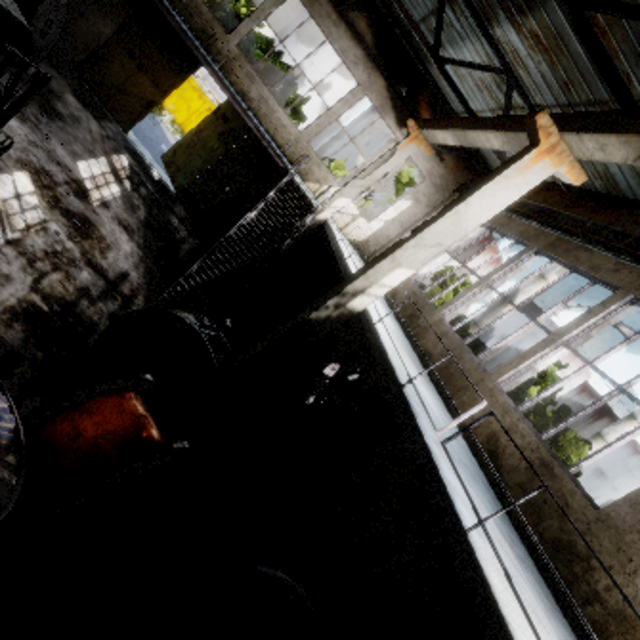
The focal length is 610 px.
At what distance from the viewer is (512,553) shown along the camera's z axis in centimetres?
630

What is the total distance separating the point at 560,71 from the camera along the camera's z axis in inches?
498

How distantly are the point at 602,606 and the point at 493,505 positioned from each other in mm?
1561

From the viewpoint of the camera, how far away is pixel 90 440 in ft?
18.3

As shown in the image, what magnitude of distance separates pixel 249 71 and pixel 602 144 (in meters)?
15.7

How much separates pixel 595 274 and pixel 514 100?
609cm

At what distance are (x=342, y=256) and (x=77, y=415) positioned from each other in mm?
9509

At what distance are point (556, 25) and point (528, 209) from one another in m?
5.64

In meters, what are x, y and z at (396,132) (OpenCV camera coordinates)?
(2.57, -6.62, 22.19)

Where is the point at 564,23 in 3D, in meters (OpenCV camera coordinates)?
(4.19, -5.17, 11.31)

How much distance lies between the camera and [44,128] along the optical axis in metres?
14.7

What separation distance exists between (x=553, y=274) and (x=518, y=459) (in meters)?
73.1

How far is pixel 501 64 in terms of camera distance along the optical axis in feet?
48.1

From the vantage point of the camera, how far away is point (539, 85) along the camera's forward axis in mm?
13950

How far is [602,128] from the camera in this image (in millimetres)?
8260

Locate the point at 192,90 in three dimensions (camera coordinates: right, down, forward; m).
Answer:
(-7.43, -13.03, 34.41)

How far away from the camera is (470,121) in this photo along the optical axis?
14.5 metres

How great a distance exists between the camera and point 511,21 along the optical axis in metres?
13.2
